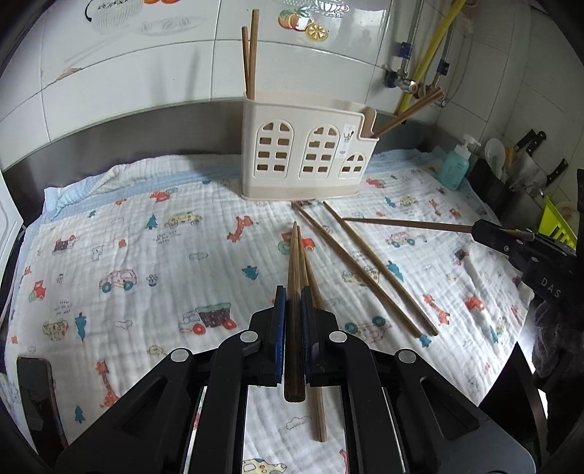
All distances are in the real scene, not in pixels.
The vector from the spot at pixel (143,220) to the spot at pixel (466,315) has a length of forty-five centimetres.
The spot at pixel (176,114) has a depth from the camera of twenty-eight centimetres.
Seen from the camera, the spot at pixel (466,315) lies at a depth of twenty-three centimetres.
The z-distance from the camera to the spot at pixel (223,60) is twenty-seven centimetres.
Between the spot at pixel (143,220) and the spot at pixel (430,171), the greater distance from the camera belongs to the spot at pixel (430,171).
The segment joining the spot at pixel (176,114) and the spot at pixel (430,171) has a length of sixty-three centimetres.
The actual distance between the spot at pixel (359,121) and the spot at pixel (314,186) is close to eleven centimetres.
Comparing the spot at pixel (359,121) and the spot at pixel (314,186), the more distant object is the spot at pixel (314,186).
